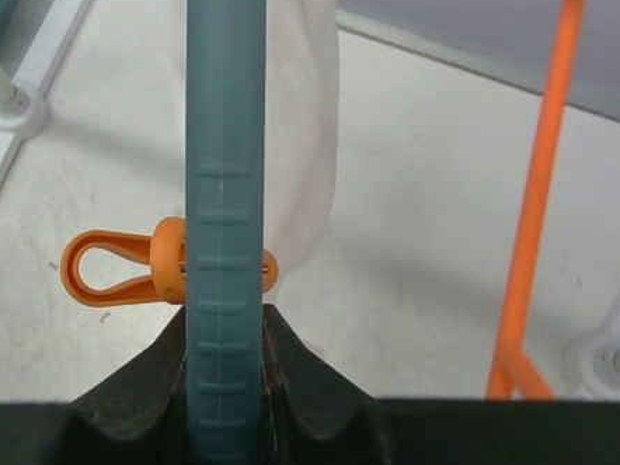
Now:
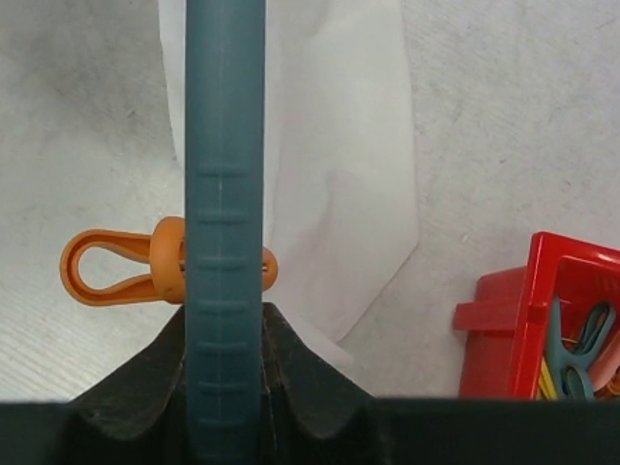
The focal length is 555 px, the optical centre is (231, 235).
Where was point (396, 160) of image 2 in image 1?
out of view
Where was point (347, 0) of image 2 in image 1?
hidden
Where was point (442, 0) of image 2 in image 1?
hidden
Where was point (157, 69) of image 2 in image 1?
hidden
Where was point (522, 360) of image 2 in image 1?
out of view
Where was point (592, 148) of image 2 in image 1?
hidden
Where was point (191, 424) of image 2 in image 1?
on the gripper
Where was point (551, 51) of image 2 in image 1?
hidden
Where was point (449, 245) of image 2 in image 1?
out of view
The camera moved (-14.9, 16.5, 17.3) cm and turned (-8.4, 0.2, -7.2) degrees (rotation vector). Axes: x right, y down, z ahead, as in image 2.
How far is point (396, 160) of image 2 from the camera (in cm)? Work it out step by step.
In image 1: out of view, so can't triangulate
Depth ≈ 31.1 cm
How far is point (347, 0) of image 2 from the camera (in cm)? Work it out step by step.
In image 1: hidden, so can't triangulate
Depth ≈ 32.9 cm
